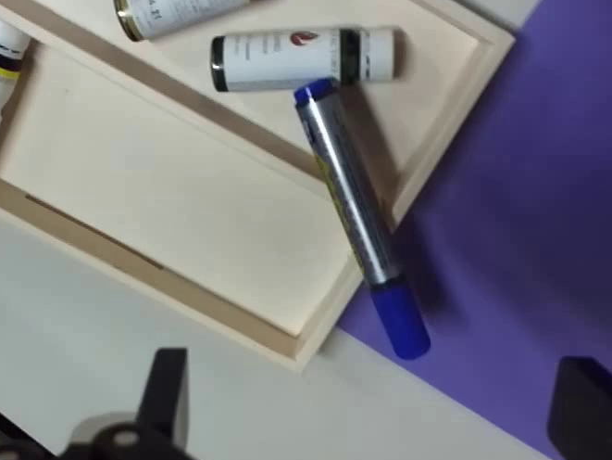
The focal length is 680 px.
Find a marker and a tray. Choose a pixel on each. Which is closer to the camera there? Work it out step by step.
Marker: pixel (350, 195), depth: about 28.9 cm
Tray: pixel (150, 166), depth: about 33.9 cm
Depths: 28.9 < 33.9
Answer: marker
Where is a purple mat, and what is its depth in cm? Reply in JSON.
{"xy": [504, 204], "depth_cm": 32.3}
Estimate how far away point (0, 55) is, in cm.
30.9
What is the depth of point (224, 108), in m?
0.321
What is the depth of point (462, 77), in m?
0.298
